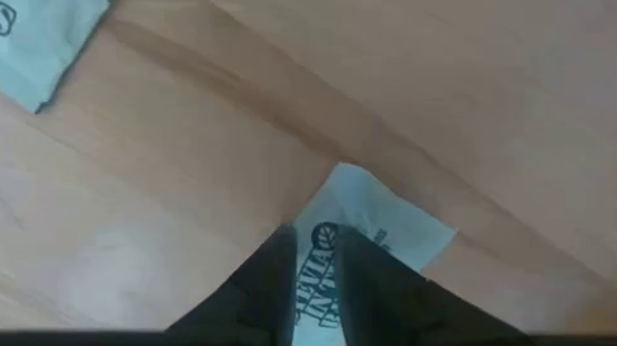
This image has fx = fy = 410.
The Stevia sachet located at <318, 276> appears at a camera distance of 0.12 metres.
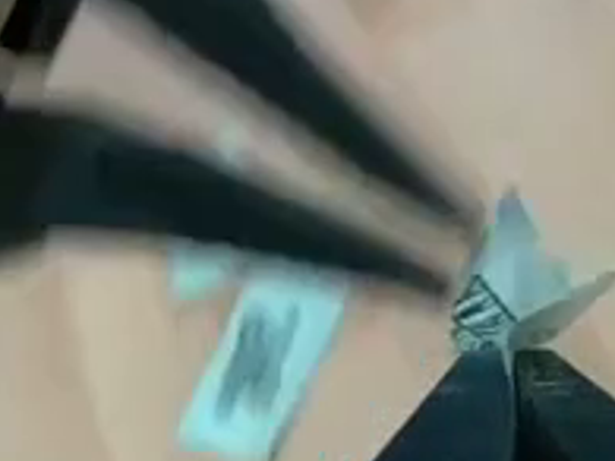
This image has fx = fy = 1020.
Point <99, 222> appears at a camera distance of 0.14 metres.
